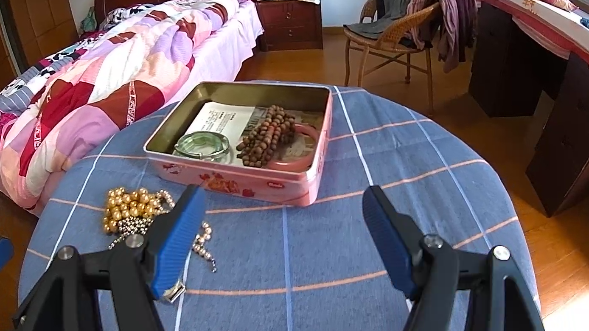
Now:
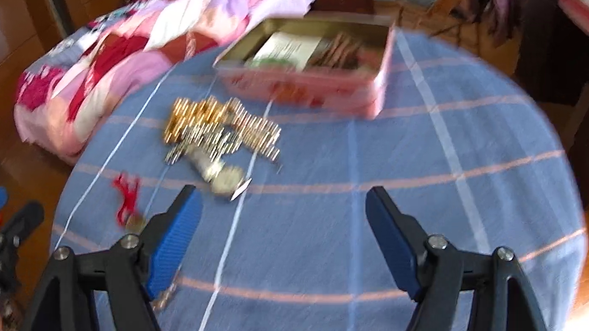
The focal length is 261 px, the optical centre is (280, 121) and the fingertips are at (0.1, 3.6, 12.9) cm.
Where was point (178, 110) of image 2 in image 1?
[113, 200]
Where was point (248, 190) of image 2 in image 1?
[186, 291]
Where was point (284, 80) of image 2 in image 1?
[214, 170]
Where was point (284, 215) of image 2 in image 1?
[222, 317]
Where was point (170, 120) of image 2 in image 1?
[107, 210]
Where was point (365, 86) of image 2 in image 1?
[297, 179]
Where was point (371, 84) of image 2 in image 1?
[304, 177]
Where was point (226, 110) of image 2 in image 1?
[159, 200]
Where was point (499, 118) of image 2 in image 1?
[449, 190]
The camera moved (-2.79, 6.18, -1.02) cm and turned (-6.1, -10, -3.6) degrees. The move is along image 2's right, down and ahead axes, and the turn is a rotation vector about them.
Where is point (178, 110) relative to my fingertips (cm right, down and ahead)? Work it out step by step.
Same point in image 1: (113, 200)
Lens distortion: too large to triangulate
Depth by eye ≈ 28.0 cm
Right of the camera ≈ -11.6 cm
Down from the camera ≈ -1.3 cm
From the fingertips = (right, down, depth) - fingertips = (-11.6, -1.3, 28.0) - (0.1, 3.6, 12.9) = (-11.7, -4.9, 15.1) cm
If I closed now, would that point be between the fingertips? no
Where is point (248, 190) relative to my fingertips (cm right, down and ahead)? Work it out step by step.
Same point in image 1: (186, 291)
Lens distortion: too large to triangulate
Depth by eye ≈ 21.2 cm
Right of the camera = (x - centre x) × depth / focal length = (248 - 280) × 21.2 / 261 = -2.6 cm
Down from the camera = (y - centre y) × depth / focal length = (190 - 121) × 21.2 / 261 = 5.6 cm
From the fingertips = (right, down, depth) - fingertips = (-2.6, 5.6, 21.2) - (0.1, 3.6, 12.9) = (-2.7, 2.0, 8.3) cm
If I closed now, would that point be between the fingertips? no
